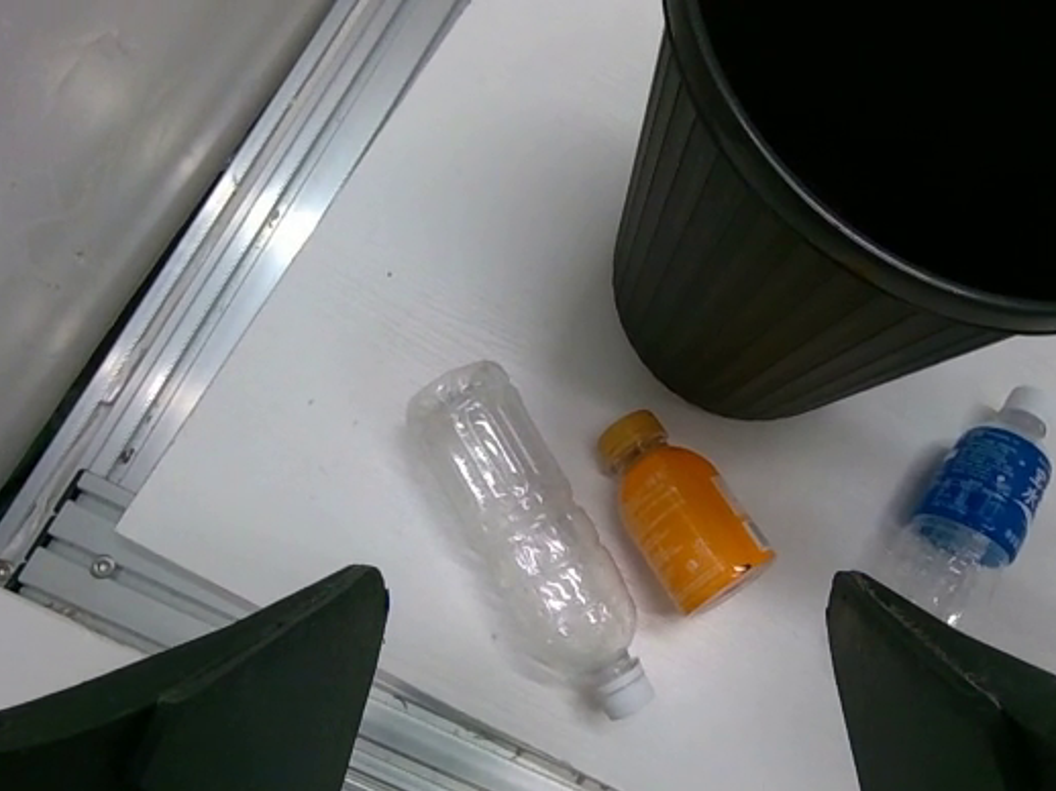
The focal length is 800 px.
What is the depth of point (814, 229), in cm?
24.7
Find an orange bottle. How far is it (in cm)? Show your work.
Pixel: (702, 545)
Edge pixels: (619, 420), (732, 589)
Apparent size = sqrt((732 - 619)^2 + (589 - 420)^2) = 203 px
Physical size: about 11.8 cm
Depth = focal length * physical size / apparent size = 800 * 11.8 / 203 = 46.5 cm
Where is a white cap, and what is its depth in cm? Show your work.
Pixel: (626, 692)
Edge pixels: (602, 709), (647, 677)
Apparent size = sqrt((647 - 602)^2 + (709 - 677)^2) = 55 px
Physical size: about 3.0 cm
Depth = focal length * physical size / apparent size = 800 * 3.0 / 55 = 43.6 cm
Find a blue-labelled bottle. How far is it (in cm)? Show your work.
Pixel: (965, 531)
Edge pixels: (938, 473), (1029, 528)
Apparent size = sqrt((1029 - 938)^2 + (528 - 473)^2) = 106 px
Physical size: about 6.2 cm
Depth = focal length * physical size / apparent size = 800 * 6.2 / 106 = 46.8 cm
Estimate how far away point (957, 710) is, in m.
0.089
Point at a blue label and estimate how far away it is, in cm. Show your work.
Pixel: (987, 488)
Edge pixels: (943, 463), (1033, 516)
Apparent size = sqrt((1033 - 943)^2 + (516 - 463)^2) = 104 px
Physical size: about 6.1 cm
Depth = focal length * physical size / apparent size = 800 * 6.1 / 104 = 46.9 cm
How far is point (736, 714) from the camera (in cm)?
49.2
